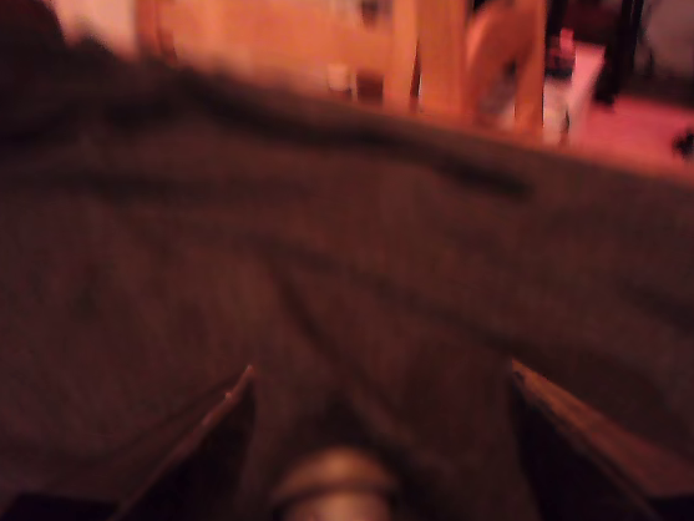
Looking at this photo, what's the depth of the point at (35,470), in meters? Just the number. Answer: 0.186
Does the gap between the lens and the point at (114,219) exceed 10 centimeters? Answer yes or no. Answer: Yes.
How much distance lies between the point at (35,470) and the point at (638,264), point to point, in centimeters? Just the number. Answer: 27.6
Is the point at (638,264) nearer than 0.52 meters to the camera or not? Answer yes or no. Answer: Yes.
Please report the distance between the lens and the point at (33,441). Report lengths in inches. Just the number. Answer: 7.6
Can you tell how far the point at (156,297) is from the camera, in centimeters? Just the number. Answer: 25.8
